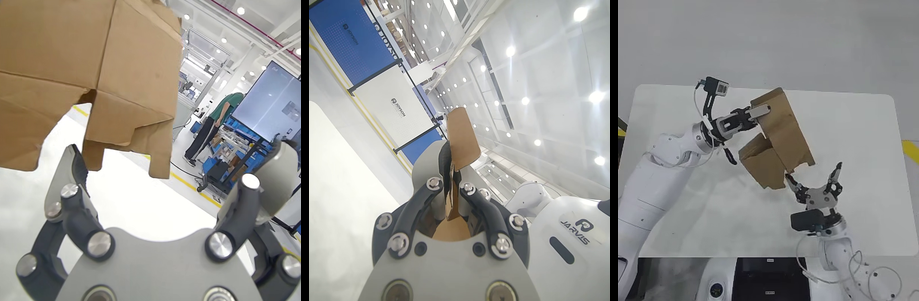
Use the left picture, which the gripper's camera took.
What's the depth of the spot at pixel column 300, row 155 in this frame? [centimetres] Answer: roughly 204.2 cm
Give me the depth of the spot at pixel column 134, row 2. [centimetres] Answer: roughly 13.5 cm
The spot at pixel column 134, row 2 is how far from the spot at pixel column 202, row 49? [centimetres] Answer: roughly 383.2 cm
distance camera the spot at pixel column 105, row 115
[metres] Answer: roughly 0.132 m
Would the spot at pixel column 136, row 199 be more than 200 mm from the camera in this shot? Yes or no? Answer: yes
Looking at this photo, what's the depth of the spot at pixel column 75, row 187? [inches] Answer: roughly 3.5 in
